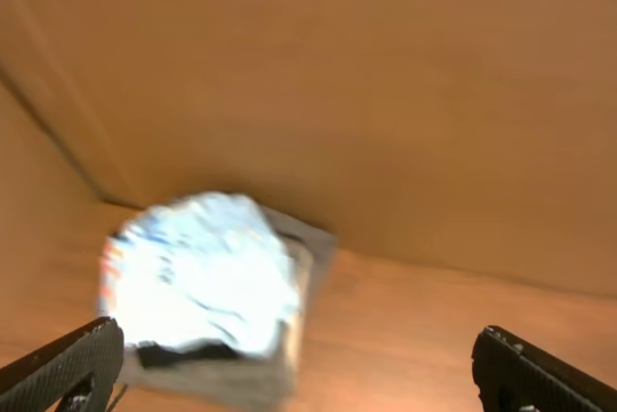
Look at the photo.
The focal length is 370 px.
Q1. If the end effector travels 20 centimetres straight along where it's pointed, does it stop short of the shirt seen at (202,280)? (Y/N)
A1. Y

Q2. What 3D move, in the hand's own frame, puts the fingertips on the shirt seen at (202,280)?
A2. 4.8 inches to the left; 8.4 inches down; 12.0 inches forward

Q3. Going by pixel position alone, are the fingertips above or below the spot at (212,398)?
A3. above

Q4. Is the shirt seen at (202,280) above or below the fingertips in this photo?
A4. above

